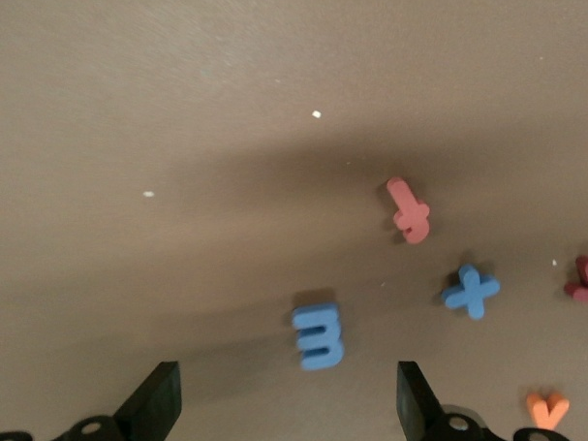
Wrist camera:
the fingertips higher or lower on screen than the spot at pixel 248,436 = higher
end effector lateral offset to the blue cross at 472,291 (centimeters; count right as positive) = 10
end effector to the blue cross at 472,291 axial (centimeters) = 4
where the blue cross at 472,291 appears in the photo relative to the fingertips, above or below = above
